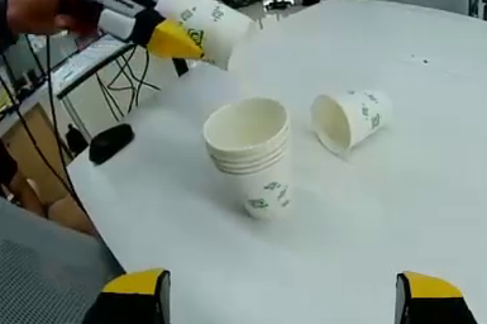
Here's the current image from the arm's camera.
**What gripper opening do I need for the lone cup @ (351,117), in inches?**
2.5 inches

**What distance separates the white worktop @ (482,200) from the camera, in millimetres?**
229 millimetres

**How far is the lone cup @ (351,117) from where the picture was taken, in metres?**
0.292 metres

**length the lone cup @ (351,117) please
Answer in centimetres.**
10.3 centimetres

